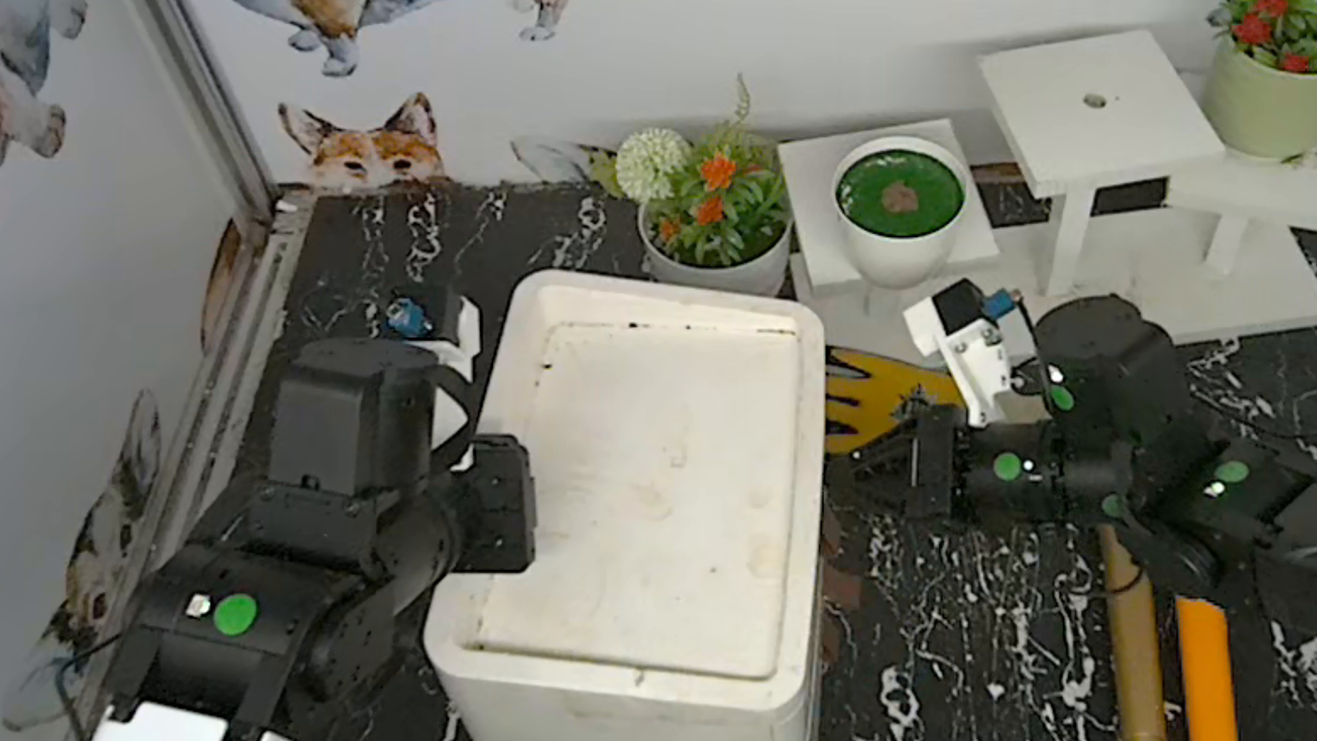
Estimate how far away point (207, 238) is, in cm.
121.5
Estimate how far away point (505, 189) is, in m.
1.267
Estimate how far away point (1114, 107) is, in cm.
98.2
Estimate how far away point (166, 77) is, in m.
1.109
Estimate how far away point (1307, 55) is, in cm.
97.1
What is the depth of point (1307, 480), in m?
0.610
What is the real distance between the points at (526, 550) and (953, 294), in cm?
29.1
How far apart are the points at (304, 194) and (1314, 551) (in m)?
1.032
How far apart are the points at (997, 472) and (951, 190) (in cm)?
27.9
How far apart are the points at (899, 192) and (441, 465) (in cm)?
39.9
